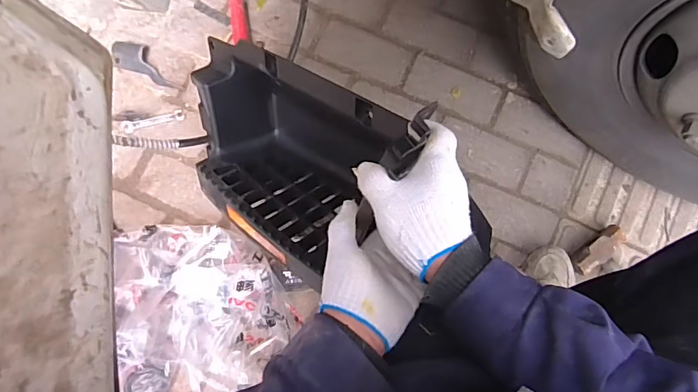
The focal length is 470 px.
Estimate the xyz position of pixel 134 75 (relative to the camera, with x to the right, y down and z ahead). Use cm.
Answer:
(-43.0, -24.5, 102.0)

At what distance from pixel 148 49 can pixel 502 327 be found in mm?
929

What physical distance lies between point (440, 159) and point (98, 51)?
1.049ft

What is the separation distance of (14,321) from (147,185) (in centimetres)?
72.8

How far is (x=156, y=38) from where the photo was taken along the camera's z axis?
101.8 centimetres

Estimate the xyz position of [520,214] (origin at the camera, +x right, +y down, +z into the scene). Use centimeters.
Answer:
(33.9, 3.7, 88.3)

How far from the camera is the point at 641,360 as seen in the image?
0.342 metres

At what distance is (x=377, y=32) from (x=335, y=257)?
0.668 m

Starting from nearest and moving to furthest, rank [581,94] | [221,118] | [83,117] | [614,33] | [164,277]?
[83,117] → [614,33] → [581,94] → [221,118] → [164,277]

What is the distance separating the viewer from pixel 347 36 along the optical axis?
0.991 meters

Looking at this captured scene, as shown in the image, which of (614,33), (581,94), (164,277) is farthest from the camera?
(164,277)

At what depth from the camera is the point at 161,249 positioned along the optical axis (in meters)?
0.908

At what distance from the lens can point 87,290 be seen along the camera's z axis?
314mm

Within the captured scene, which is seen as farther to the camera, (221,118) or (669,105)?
(221,118)

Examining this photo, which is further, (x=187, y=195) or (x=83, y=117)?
(x=187, y=195)

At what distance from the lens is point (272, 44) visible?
1.007 meters

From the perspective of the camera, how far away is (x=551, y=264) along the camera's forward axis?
81.4cm

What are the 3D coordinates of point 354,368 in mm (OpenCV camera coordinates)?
(6, 149, 401)

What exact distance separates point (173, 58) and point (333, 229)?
2.300 ft

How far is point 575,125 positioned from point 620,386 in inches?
22.62

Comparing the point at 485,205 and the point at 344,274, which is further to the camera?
the point at 485,205

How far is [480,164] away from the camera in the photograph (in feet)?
2.964

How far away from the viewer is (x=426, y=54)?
0.962m
